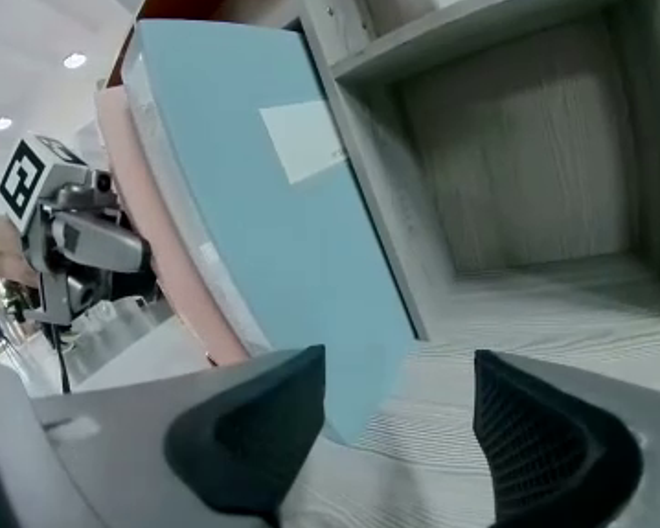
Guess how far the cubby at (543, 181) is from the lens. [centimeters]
around 23.8 centimeters

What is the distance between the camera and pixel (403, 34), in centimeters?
around 14.6 centimeters

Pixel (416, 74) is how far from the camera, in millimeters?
around 254 millimeters

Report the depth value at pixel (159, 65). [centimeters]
around 12.3 centimeters

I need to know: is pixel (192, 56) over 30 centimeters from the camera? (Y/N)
N

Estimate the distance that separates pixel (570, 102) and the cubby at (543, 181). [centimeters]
around 9.2 centimeters

